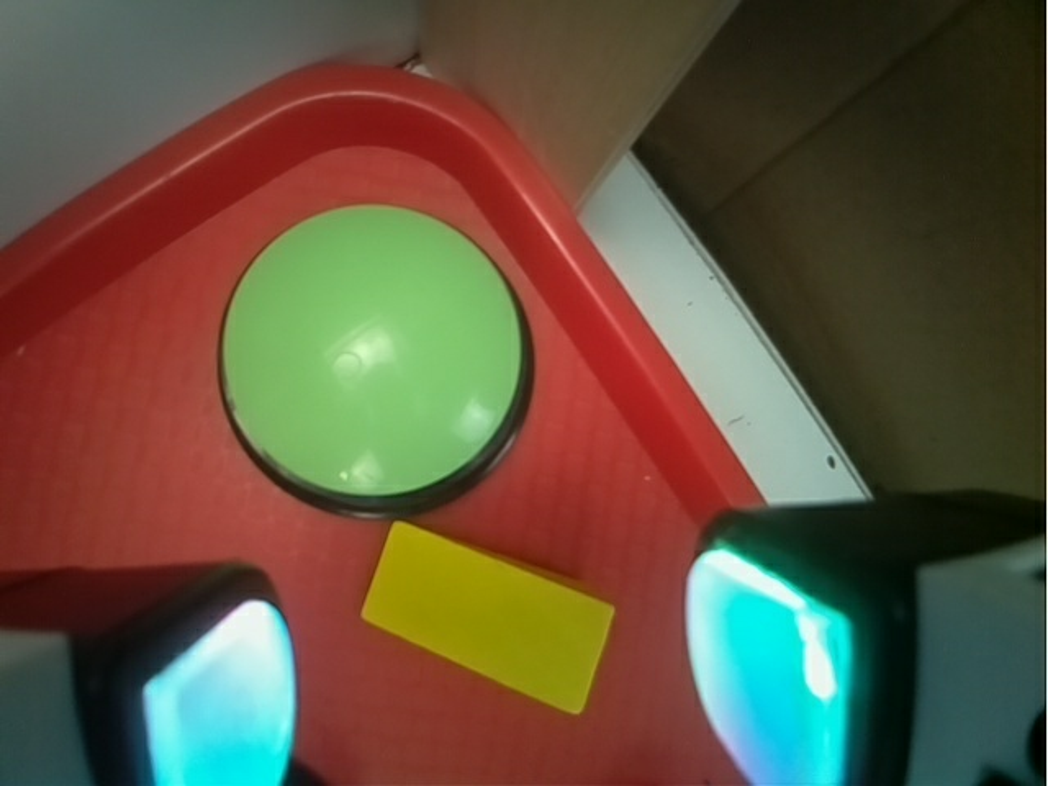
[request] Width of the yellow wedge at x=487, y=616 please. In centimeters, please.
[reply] Approximately 2.9 centimeters.
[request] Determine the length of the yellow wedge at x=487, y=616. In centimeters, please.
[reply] Estimated 6.3 centimeters.
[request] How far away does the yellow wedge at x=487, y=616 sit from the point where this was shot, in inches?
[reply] Somewhere near 5.5 inches.
